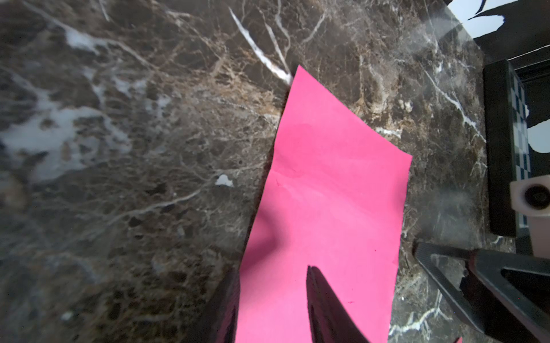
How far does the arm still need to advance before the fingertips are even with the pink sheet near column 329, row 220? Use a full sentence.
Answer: The pink sheet near column 329, row 220 lies ahead of the gripper tips, along the gripper axis, by 4cm.
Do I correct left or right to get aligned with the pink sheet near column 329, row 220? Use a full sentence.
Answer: Measured against the claw, the pink sheet near column 329, row 220 lies right.
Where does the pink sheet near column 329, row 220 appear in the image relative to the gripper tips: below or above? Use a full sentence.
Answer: The pink sheet near column 329, row 220 appears above the gripper tips in the image.
